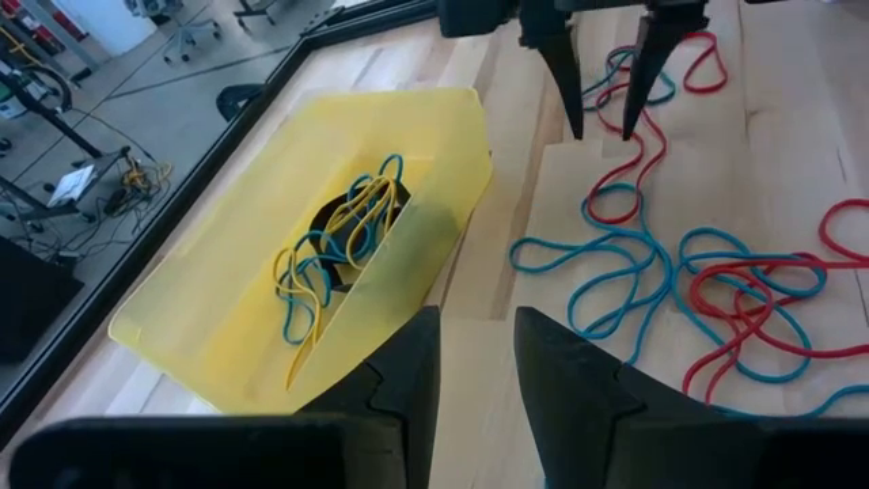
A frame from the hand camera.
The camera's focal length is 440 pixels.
Question: Is the yellow bin at column 200, row 318 left or right of the robot hand?
A: left
B: right
Answer: A

